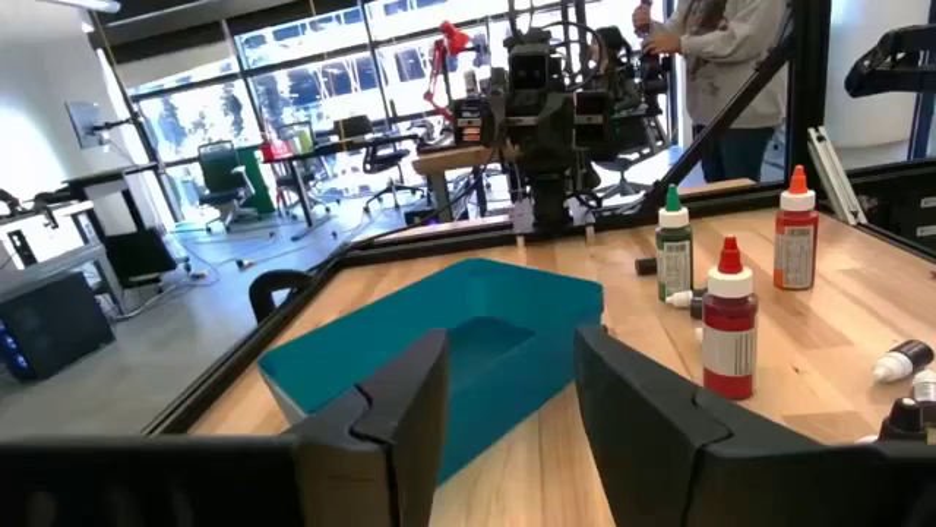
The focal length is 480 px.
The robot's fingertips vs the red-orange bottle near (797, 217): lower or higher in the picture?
lower
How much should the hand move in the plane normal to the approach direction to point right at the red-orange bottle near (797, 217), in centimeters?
right by 29.5; down by 5.0
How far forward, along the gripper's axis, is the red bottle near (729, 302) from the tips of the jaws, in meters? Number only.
0.192
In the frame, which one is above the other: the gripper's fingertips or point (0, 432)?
the gripper's fingertips
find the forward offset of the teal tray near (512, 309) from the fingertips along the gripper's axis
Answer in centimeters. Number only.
35.0
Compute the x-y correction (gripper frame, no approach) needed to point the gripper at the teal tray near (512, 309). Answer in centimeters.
right by 3.1; down by 15.2
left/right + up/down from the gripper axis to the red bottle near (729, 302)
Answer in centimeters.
right by 16.1; down by 7.3
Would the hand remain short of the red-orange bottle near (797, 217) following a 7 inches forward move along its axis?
yes
